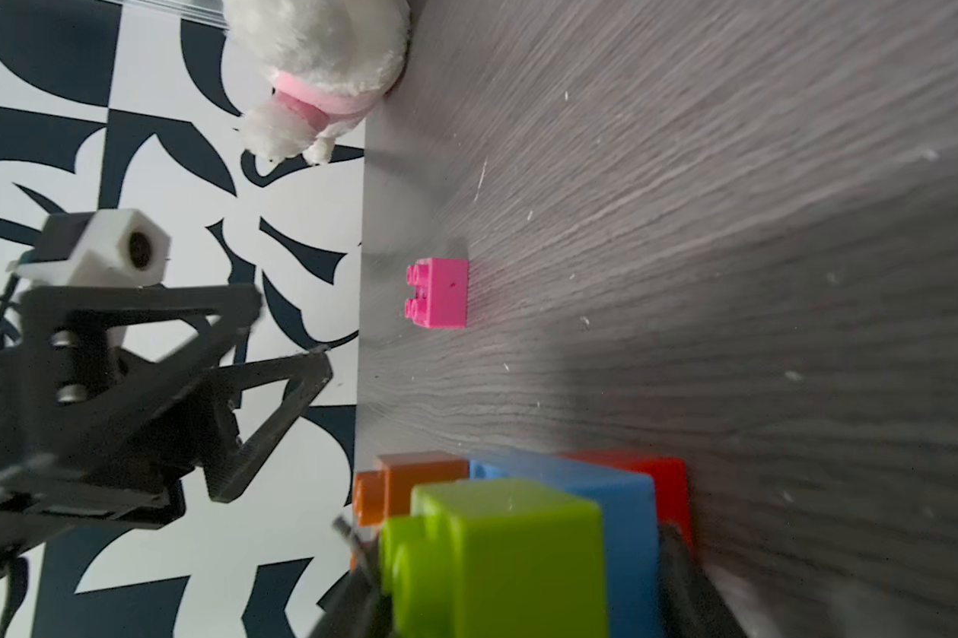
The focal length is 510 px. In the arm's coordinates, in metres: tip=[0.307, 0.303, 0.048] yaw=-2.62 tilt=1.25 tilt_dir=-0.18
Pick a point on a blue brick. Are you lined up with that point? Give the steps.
Blue brick: pixel (629, 509)
Spot straight below the gripper: (689, 529)
Error right in the image ≈ 0.017 m, ignoring height (the point only appears left of the landing spot because of the viewpoint)
Error up in the image ≈ 0.010 m
Image right, in the arm's axes = (cos(yaw), sin(yaw)) = (cos(-2.62), sin(-2.62)) = (-0.867, -0.498)
Image up, in the arm's axes = (-sin(yaw), cos(yaw)) = (0.498, -0.867)
Move = error right × image right + error up × image up = 0.017 × (-0.867, -0.498) + 0.010 × (0.498, -0.867) = (-0.010, -0.017) m
New position = tip + move = (0.307, 0.303) + (-0.010, -0.017) = (0.297, 0.286) m
Length of the move = √((-0.010)² + (-0.017)²) = 0.01972 m
Lined up (within 0.02 m)? 0.01972 < 0.02, so yes
